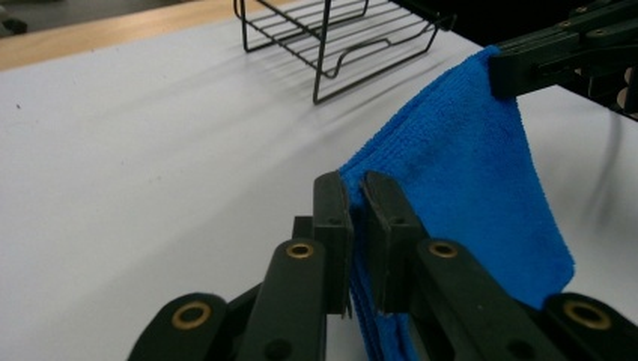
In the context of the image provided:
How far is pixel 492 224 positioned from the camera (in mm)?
169

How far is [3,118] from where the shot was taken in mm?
238

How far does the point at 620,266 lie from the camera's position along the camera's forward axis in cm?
23.2

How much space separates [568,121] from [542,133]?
0.050m

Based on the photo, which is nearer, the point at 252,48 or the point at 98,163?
the point at 98,163

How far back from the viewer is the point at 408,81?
354mm

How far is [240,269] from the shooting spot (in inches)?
7.51

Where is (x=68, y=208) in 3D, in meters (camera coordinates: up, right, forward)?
(-0.017, -0.155, 0.199)

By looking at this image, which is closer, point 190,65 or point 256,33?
point 190,65

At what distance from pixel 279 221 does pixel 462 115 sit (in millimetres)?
127

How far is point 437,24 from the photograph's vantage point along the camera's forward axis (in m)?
0.421

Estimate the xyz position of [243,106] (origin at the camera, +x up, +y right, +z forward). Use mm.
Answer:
(66, -67, 287)

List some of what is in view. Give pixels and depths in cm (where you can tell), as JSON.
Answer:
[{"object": "blue cloth", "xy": [458, 187], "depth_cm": 16.0}, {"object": "rack", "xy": [331, 38]}]

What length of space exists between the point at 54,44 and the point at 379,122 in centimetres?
34.5

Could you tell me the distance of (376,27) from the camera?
1.407 feet

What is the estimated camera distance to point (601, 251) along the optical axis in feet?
0.783

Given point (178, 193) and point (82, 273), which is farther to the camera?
point (178, 193)

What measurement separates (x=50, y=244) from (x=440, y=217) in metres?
0.212
